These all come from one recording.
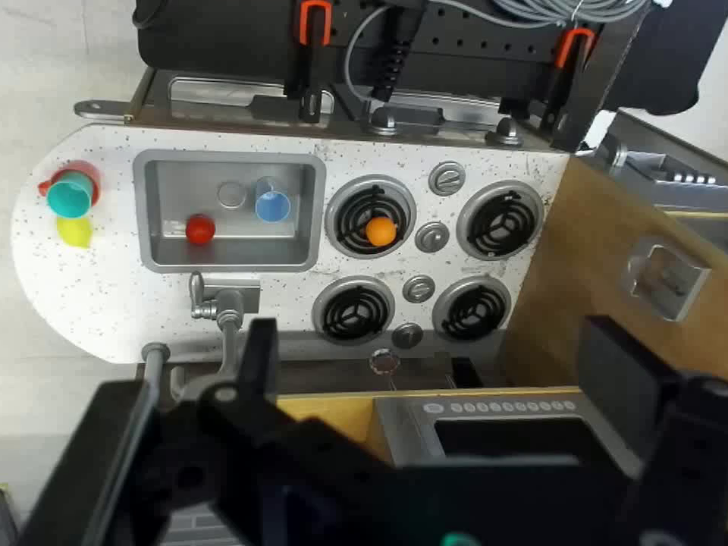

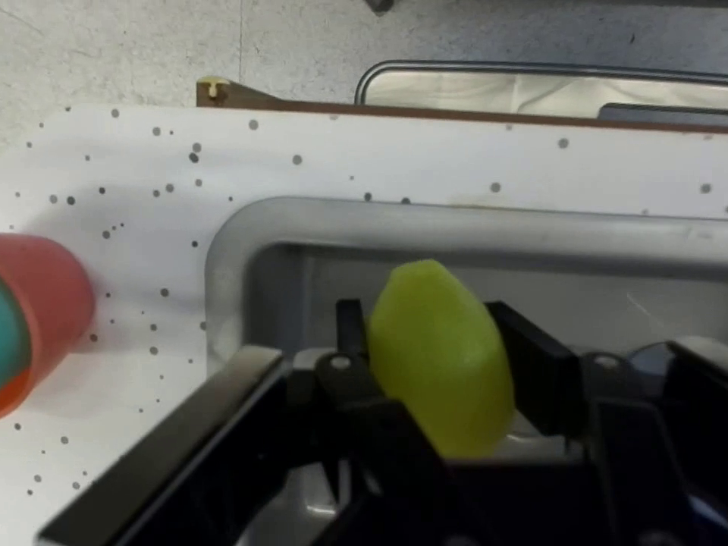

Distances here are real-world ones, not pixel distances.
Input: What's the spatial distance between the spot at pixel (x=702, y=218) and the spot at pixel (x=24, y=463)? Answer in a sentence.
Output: In the real scene, the spot at pixel (x=702, y=218) and the spot at pixel (x=24, y=463) are separated by 25.1 centimetres, point to point.
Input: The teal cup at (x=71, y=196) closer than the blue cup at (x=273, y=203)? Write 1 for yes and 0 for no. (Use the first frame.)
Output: 1
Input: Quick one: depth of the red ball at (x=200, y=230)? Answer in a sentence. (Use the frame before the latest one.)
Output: The range from the camera to the red ball at (x=200, y=230) is 79.1 centimetres.
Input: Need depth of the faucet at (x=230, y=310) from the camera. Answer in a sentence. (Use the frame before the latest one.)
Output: Looking through the camera, the faucet at (x=230, y=310) is about 74.2 centimetres away.
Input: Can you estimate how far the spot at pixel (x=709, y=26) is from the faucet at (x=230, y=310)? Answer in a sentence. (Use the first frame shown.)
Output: The distance separating the faucet at (x=230, y=310) and the spot at pixel (x=709, y=26) is roughly 63.7 centimetres.
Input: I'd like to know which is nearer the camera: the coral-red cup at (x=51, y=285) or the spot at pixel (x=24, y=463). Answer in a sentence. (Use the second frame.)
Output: Between the coral-red cup at (x=51, y=285) and the spot at pixel (x=24, y=463), the one closer to the camera is the coral-red cup at (x=51, y=285).
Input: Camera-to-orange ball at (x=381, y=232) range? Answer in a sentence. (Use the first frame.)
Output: The range from the camera to the orange ball at (x=381, y=232) is 76.3 centimetres.
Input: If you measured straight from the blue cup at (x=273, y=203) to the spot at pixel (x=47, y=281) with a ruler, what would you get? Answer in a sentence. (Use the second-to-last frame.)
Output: The distance separating the blue cup at (x=273, y=203) and the spot at pixel (x=47, y=281) is roughly 33.7 centimetres.
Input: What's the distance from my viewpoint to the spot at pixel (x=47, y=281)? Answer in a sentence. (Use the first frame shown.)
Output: The spot at pixel (x=47, y=281) appears at a camera distance of 75.6 centimetres.
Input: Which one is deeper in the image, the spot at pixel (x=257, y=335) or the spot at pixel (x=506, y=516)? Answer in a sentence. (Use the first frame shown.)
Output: Of the spot at pixel (x=506, y=516) and the spot at pixel (x=257, y=335), the more distant from the viewpoint is the spot at pixel (x=257, y=335).
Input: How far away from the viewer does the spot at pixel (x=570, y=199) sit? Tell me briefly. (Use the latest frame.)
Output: The spot at pixel (x=570, y=199) sits 17.1 centimetres from the camera.
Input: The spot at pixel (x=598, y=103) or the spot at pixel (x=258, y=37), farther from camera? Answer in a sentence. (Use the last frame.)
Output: Of the spot at pixel (x=598, y=103) and the spot at pixel (x=258, y=37), the camera is farther from the spot at pixel (x=258, y=37).
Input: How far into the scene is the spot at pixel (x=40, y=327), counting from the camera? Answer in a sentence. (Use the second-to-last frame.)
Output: Relative to the camera, the spot at pixel (x=40, y=327) sits at a depth of 141.2 centimetres.
